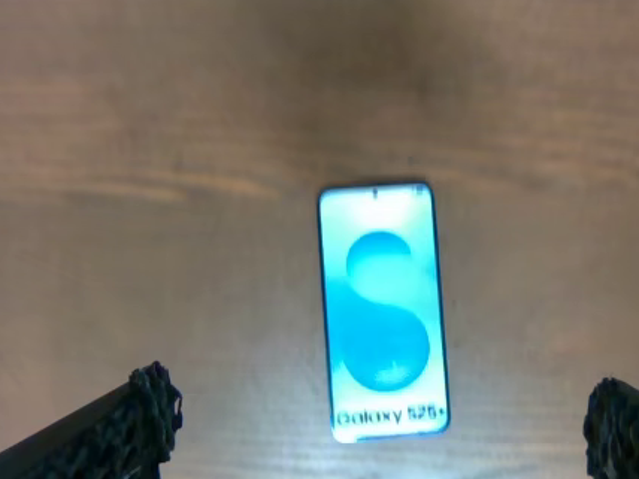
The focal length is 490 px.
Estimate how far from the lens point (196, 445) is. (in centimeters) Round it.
Measured from the camera, point (196, 445) is 32cm away.
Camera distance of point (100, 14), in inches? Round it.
Point (100, 14) lies at roughly 13in from the camera.
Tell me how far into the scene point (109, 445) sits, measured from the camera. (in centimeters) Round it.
Point (109, 445) lies at roughly 8cm from the camera.
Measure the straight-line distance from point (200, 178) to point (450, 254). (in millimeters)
The vector from point (200, 178) to point (450, 254) has a length of 171mm.
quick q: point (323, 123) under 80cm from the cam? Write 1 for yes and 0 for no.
1
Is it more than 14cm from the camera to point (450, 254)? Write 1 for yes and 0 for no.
1
